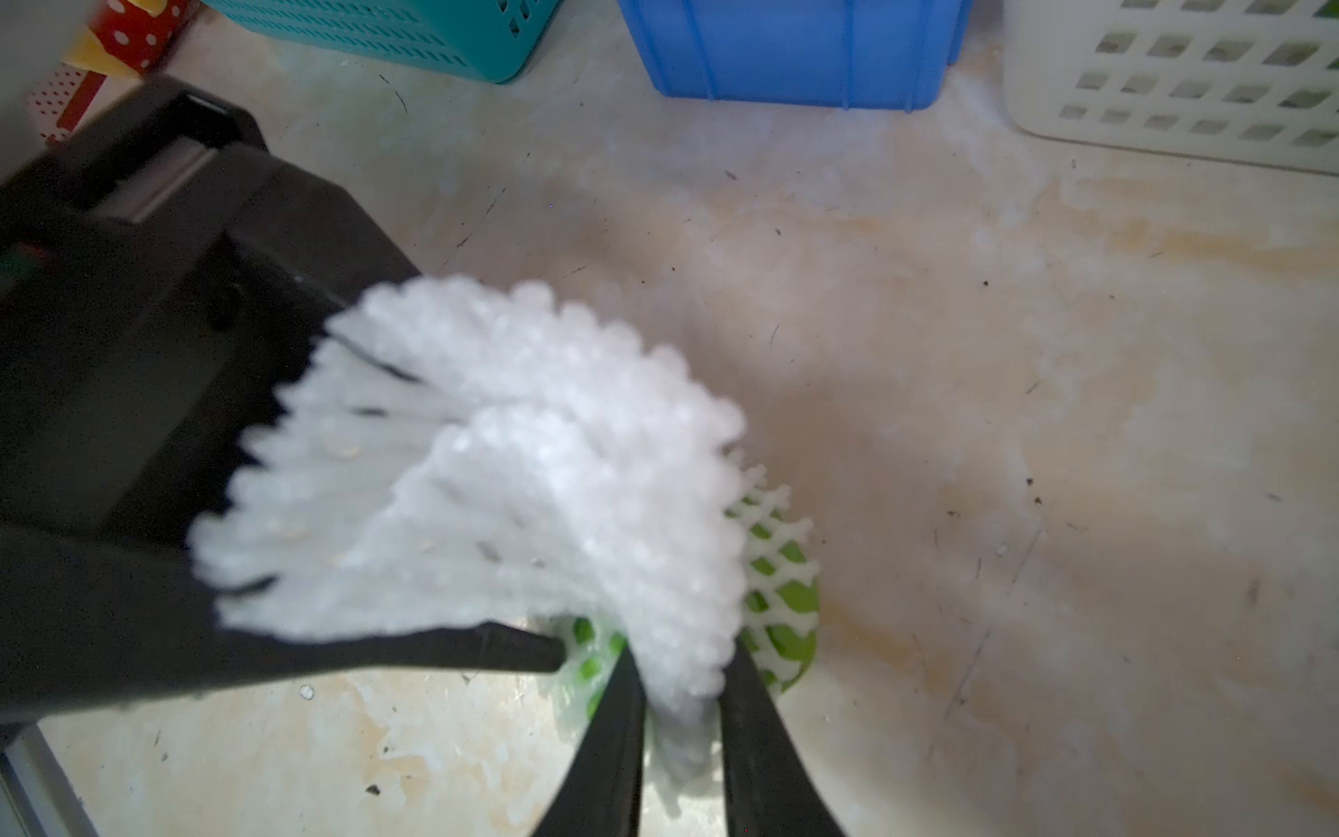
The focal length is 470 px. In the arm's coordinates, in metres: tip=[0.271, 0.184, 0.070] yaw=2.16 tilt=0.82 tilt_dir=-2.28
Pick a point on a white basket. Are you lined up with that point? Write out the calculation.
White basket: at (1183, 77)
Spot straight below the gripper: (677, 679)
Error right in the picture ≈ 0.131 m
Error up in the picture ≈ 0.134 m
Picture right, in the arm's axes = (cos(yaw), sin(yaw)) = (cos(2.16), sin(2.16)) = (-0.556, 0.831)
Picture up, in the arm's axes = (-sin(yaw), cos(yaw)) = (-0.831, -0.556)
Move = error right × picture right + error up × picture up = 0.131 × (-0.556, 0.831) + 0.134 × (-0.831, -0.556) = (-0.184, 0.034) m
Target = tip + move = (0.271, 0.184) + (-0.184, 0.034) = (0.087, 0.218) m
Length of the move = √((-0.184)² + 0.034²) = 0.187 m
Lined up (within 0.02 m)? 0.187 ≥ 0.02, so no
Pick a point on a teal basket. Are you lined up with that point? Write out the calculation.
Teal basket: at (471, 39)
Spot straight below the gripper: (677, 679)
Error right in the picture ≈ -0.109 m
Error up in the picture ≈ 0.244 m
Picture right, in the arm's axes = (cos(yaw), sin(yaw)) = (cos(2.16), sin(2.16)) = (-0.556, 0.831)
Picture up, in the arm's axes = (-sin(yaw), cos(yaw)) = (-0.831, -0.556)
Move = error right × picture right + error up × picture up = -0.109 × (-0.556, 0.831) + 0.244 × (-0.831, -0.556) = (-0.142, -0.226) m
Target = tip + move = (0.271, 0.184) + (-0.142, -0.226) = (0.129, -0.042) m
Length of the move = √((-0.142)² + (-0.226)²) = 0.267 m
Lined up (within 0.02 m)? 0.267 ≥ 0.02, so no
